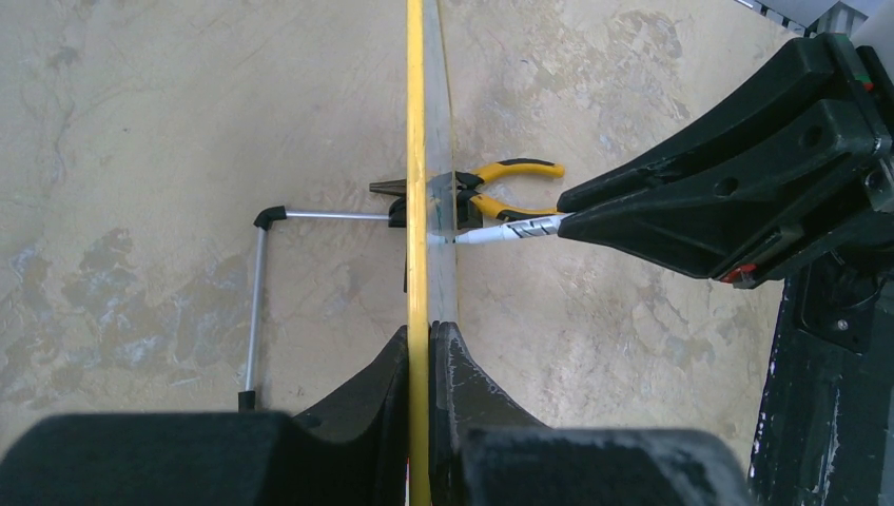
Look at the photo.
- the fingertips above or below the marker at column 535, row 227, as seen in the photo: Below.
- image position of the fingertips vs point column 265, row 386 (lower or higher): Higher.
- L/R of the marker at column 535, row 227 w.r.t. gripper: Right.
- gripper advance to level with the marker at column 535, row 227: 3.7 inches.
